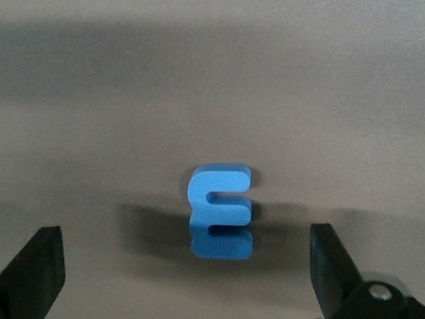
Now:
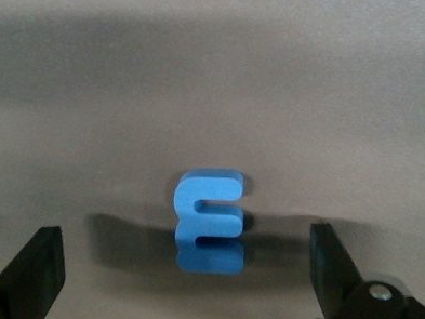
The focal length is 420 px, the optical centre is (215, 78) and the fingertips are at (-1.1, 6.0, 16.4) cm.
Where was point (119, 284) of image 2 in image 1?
[137, 270]
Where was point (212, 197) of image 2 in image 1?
[222, 189]
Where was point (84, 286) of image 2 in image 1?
[104, 271]
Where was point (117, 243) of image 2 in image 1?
[135, 232]
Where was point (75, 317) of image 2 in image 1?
[97, 301]
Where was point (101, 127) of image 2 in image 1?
[119, 126]
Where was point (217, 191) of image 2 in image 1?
[227, 184]
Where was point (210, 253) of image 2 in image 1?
[222, 240]
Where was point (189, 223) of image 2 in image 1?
[202, 213]
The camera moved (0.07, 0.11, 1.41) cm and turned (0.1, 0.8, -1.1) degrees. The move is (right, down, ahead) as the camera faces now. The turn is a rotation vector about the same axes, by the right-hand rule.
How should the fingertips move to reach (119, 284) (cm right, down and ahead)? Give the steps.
In image 1: (137, 270)
Lens distortion: small
Corrected for the turn = (137, 270) rotated by (-0.1, -0.8, 1.1) degrees = (127, 270)
Disparity in y = 270 − 284 = -14 px
Pixels from centre = 270 − 78 = 192 px
Depth = (focal length × move down − pixels from centre × move ahead) / disparity = (420 × 0.11 − 192 × 1.41) / (-14) = (46.2 − 270.72) / (-14) = -224.52 / (-14) = 16.0 cm
Right of the camera = (x − centre x) × depth / focal length = (119 − 215) × 16.0 / 420 = -3.7 cm
Down from the camera = (y − centre y) × depth / focal length = (284 − 78) × 16.0 / 420 = 7.8 cm
Offset = (right, down, depth) − fingertips = (-3.7, 7.8, 16.0) − (-1.1, 6.0, 16.4) = (-2.6, 1.8, -0.4) cm
Between the fingers? no
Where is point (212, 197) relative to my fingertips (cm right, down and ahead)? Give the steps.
In image 1: (222, 189)
Lens distortion: small
Corrected for the turn = (222, 189) rotated by (-0.1, -0.8, 1.1) degrees = (214, 190)
Disparity in y = 190 − 197 = -7 px, too small to triangulate
Depth ≈ 14.5 cm
Right of the camera = (x − centre x) × depth / focal length = (212 − 215) × 14.5 / 420 = -0.1 cm
Down from the camera = (y − centre y) × depth / focal length = (197 − 78) × 14.5 / 420 = 4.1 cm
Offset = (right, down, depth) − fingertips = (-0.1, 4.1, 14.5) − (-1.1, 6.0, 16.4) = (1.0, -1.9, -1.9) cm
Between the fingers? no
